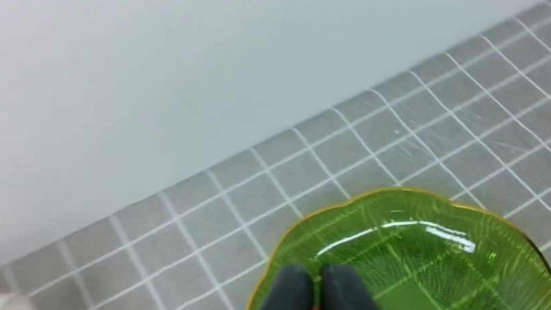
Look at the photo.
Is the point at <417, 204> more than 12 inches from where the picture was taken? Yes or no?
yes
Is the point at <486, 200> more than 10 inches from where the picture was taken? Yes or no?
yes
Is the point at <531, 153> more than 16 inches from where the picture was taken? Yes or no?
yes
Is the point at <152, 278> more than 9.2 inches from where the picture was taken? Yes or no?
yes
Is the point at <294, 194> more than 55 inches from where the picture was taken? Yes or no?
no
